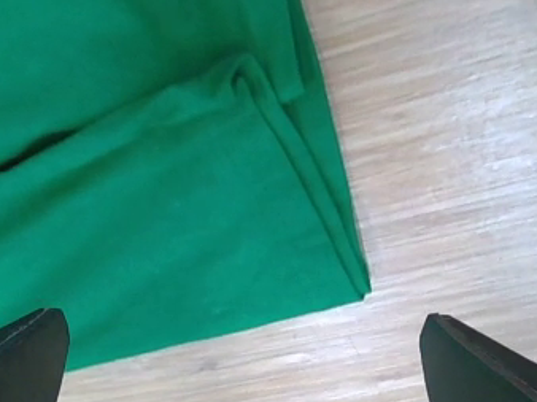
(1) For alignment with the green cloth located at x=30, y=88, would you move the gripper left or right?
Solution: left
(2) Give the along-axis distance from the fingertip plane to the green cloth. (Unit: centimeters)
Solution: 12.9
